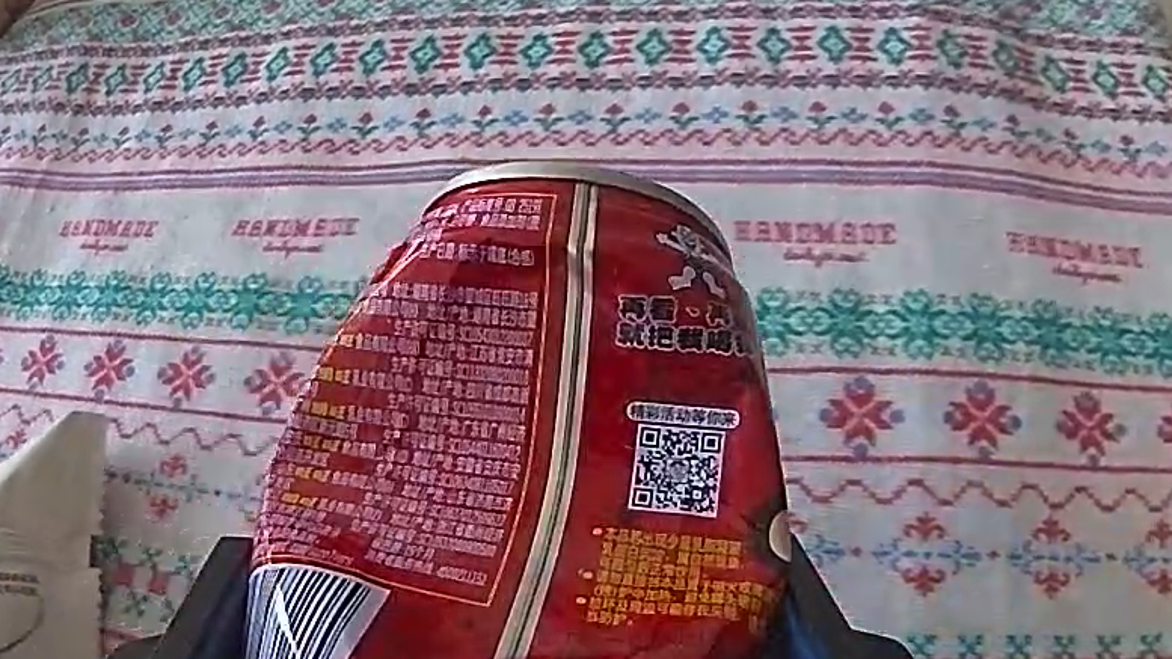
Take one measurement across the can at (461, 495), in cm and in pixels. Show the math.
True size ≈ 6.1 cm
Edges: (277, 449), (784, 576)
Size in pixels = sqrt((784 - 277)^2 + (576 - 449)^2) = 523 px
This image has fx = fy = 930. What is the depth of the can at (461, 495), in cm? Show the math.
Depth = focal length * true size / size in pixels = 930 * 6.1 / 523 = 10.8 cm
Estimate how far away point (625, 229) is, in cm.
11.4
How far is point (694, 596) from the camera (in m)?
0.10
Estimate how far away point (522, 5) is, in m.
0.29
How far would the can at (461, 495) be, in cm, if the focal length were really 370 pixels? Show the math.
Depth = focal length * true size / size in pixels = 370 * 6.1 / 523 = 4.3 cm
